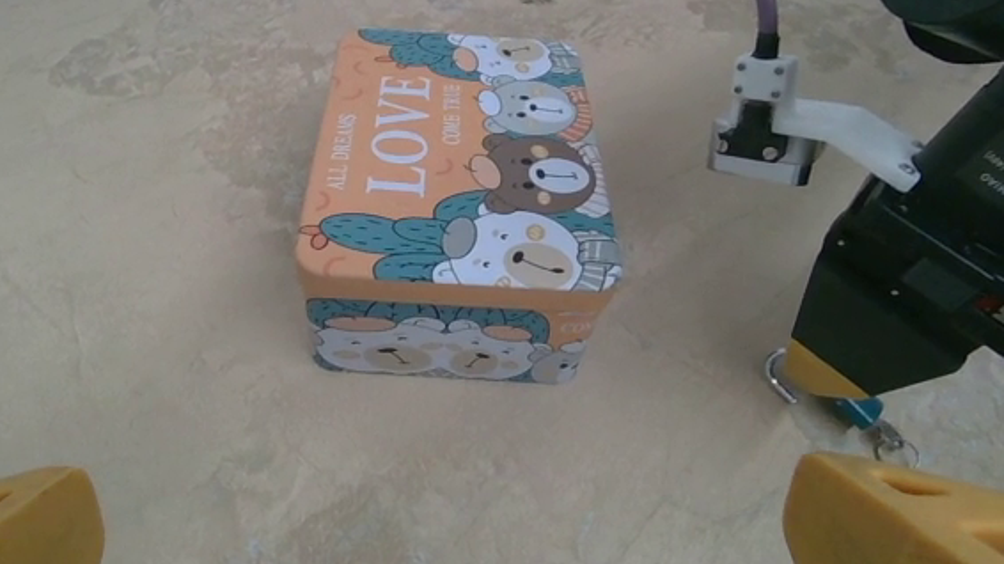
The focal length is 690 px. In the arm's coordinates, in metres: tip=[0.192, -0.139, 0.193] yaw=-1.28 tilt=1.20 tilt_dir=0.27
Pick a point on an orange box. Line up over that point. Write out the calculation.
Orange box: pixel (454, 171)
Going straight down, the gripper lands: below the image
Offset right in the image ≈ 0.014 m
Offset up in the image ≈ 0.190 m
Image right, in the arm's axes = (cos(yaw), sin(yaw)) = (cos(-1.28), sin(-1.28)) = (0.287, -0.958)
Image up, in the arm's axes = (-sin(yaw), cos(yaw)) = (0.958, 0.287)
Move = offset right × image right + offset up × image up = 0.014 × (0.287, -0.958) + 0.190 × (0.958, 0.287) = (0.186, 0.041) m
Target = tip + move = (0.192, -0.139) + (0.186, 0.041) = (0.378, -0.098) m
Distance to move = √(0.186² + 0.041²) = 0.190 m
Lined up already (within 0.02 m)? 0.190 ≥ 0.02, so no
